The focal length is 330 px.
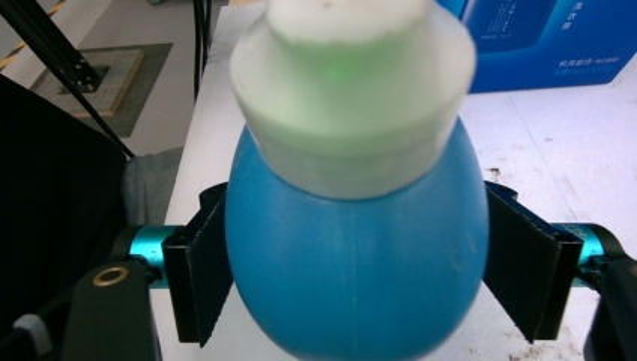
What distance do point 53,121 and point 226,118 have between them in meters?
0.23

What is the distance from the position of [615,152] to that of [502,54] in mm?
113

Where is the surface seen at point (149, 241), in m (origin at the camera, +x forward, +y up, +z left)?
(0.076, -0.014, 0.040)

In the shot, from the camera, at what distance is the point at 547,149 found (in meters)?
0.26

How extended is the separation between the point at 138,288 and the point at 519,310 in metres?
0.09

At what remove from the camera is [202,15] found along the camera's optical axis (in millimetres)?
334

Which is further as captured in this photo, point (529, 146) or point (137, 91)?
point (137, 91)

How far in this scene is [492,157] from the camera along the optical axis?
25.7 cm

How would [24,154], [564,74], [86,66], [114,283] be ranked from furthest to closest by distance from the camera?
[86,66], [24,154], [564,74], [114,283]

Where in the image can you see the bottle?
(352, 256)

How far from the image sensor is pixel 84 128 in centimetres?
41.4

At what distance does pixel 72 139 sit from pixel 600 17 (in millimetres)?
527

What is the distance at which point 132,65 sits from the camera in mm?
1440

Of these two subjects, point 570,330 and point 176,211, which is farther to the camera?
point 176,211

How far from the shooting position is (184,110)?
1297 millimetres

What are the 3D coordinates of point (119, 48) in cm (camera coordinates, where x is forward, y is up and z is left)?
(158.5, 64.1, 97.2)

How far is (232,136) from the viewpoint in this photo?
29.6 cm

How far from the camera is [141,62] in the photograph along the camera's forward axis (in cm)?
151.2
